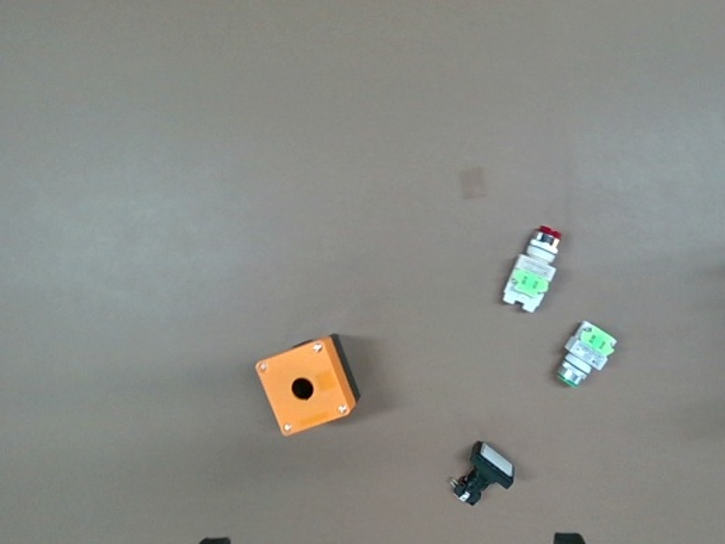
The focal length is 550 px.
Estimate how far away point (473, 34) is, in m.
0.527
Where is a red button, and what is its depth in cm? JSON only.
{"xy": [536, 267], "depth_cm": 53.3}
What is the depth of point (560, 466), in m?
0.587
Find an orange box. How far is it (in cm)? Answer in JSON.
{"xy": [305, 386], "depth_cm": 52.9}
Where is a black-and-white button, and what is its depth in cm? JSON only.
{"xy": [487, 471], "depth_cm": 55.8}
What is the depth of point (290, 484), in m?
0.603
